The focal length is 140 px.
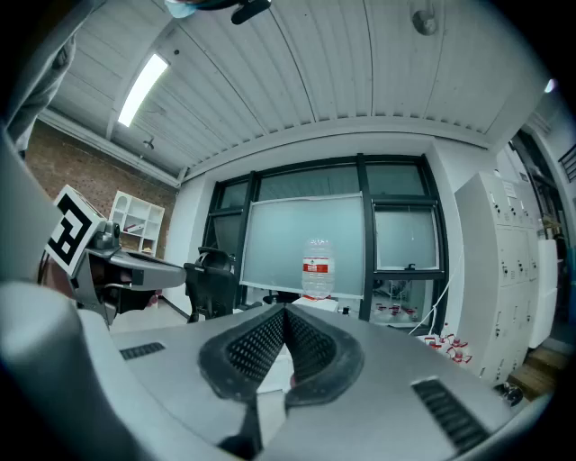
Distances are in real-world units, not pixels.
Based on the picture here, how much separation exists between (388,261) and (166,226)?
3750mm

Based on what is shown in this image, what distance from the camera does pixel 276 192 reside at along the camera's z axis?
1946 millimetres

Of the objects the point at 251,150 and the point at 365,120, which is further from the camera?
the point at 251,150

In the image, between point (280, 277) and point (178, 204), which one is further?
point (178, 204)

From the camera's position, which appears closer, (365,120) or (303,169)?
(365,120)

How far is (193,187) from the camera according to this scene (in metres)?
2.229

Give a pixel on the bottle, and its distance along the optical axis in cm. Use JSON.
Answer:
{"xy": [317, 269], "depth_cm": 86.5}

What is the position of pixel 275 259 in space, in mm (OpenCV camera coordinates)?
(-154, 312, 1688)

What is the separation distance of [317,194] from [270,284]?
1.290m

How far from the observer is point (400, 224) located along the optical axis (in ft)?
4.018

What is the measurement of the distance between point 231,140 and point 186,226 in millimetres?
1586

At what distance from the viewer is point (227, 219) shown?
210.8 centimetres

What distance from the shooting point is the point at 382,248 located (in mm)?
1255

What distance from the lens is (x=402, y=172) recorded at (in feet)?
4.389

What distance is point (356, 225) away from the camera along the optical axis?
1408mm

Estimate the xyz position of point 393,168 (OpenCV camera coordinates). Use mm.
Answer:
(1359, -853, 1389)

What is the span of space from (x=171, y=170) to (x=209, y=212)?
59.90 inches

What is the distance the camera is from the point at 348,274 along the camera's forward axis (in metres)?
1.353
